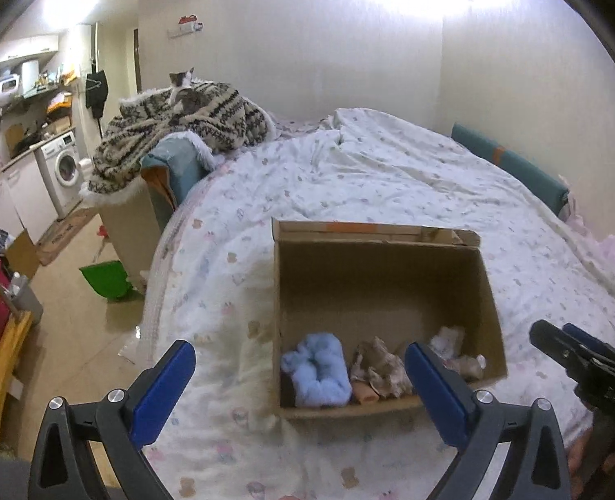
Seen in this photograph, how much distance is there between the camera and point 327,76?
133.6 centimetres

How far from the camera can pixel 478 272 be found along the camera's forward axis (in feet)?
0.960

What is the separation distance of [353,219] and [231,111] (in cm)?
61.0

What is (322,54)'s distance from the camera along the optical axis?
1.238 m

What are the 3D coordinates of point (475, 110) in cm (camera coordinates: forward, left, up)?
(127.0, -117.2, 99.8)

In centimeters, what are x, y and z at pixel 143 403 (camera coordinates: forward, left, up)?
(5.7, 5.3, -4.9)

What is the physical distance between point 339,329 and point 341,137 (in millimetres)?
1007

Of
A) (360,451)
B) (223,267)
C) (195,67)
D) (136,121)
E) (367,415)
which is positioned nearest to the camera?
(360,451)

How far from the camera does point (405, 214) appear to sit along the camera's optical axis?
0.645 metres

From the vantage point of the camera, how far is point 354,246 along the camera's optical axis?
0.940 feet

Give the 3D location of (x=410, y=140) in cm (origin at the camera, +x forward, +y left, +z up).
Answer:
(115.0, -53.9, 58.1)

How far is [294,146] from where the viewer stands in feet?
3.086

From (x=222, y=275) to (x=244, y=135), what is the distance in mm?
623

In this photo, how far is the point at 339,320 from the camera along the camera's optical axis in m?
0.335

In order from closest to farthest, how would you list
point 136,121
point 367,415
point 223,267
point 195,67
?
point 367,415, point 223,267, point 136,121, point 195,67

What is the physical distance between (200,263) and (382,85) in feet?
5.499

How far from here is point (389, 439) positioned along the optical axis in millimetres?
226

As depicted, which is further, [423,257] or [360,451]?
[423,257]

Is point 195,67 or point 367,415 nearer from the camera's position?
point 367,415

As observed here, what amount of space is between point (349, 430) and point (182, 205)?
0.523 metres

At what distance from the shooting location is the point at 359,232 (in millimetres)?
463

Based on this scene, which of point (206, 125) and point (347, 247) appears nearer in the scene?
point (347, 247)

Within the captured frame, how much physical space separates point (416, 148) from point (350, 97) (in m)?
0.645
